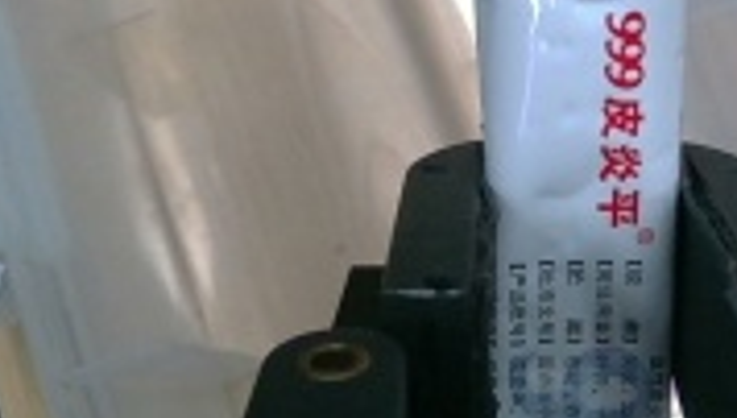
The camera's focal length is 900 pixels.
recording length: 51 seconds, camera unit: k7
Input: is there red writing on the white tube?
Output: yes, there is
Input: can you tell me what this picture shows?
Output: a white tube with red and dark printed text sits between black gripper parts, with a blurry beige surface behind it.
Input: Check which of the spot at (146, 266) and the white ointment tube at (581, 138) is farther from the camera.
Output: The spot at (146, 266).
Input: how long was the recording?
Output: the recording was 51 seconds long.
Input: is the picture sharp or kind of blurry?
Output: kind of blurry
